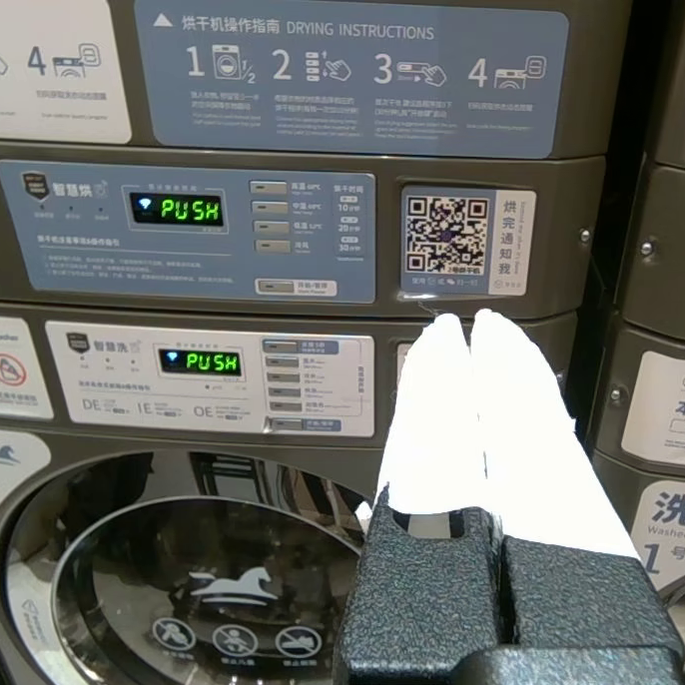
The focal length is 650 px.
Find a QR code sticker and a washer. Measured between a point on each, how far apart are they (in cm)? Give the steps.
QR code sticker: at (445, 226), depth: about 49.2 cm
Washer: at (144, 445), depth: about 60.3 cm
Gap across the image: about 32.8 cm
Depth gap = 60.3 - 49.2 = 11.1 cm
Total distance = sqrt(gap across the image^2 + depth gap^2) = sqrt(32.8^2 + 11.1^2) = 34.6 cm
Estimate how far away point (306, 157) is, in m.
0.463
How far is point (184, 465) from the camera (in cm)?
62.6
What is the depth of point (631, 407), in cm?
56.0
